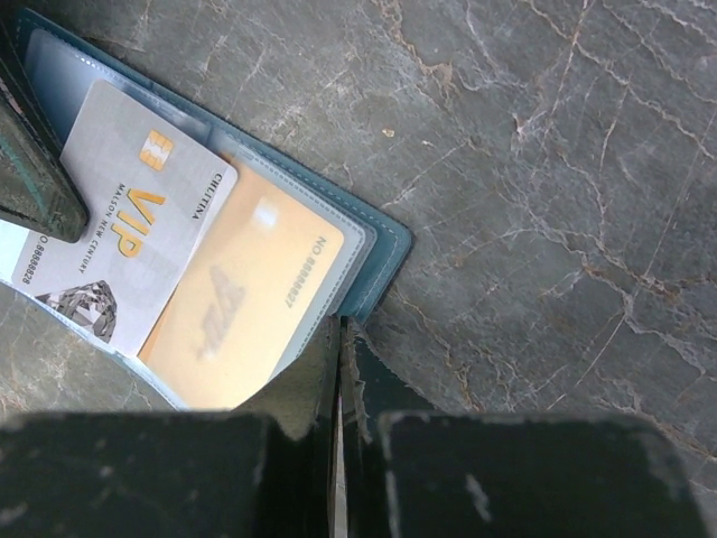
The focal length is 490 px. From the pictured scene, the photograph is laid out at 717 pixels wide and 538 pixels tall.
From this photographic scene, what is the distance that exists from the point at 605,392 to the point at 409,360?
0.059 metres

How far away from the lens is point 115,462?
0.031m

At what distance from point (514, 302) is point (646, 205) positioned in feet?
0.145

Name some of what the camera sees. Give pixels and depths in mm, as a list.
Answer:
- pale card [124, 235]: 163 mm
- holder [381, 250]: 152 mm
- gold card [247, 296]: 155 mm

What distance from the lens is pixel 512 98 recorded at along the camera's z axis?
0.451 feet

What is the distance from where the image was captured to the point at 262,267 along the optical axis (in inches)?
5.97

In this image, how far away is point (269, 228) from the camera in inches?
5.88

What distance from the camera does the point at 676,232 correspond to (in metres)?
0.134

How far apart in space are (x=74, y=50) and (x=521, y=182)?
0.149 metres

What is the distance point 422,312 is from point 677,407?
0.256 ft

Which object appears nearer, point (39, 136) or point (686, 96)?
point (686, 96)

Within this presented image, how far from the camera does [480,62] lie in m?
0.138

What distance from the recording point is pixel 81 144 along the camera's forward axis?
158 mm

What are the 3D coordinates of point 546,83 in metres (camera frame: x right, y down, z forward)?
(0.052, -0.051, 0.135)

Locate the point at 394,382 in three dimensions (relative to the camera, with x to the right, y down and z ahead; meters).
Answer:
(0.007, 0.021, 0.092)

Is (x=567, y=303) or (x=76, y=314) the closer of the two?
(x=567, y=303)

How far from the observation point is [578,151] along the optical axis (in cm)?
13.6

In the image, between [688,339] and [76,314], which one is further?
[76,314]
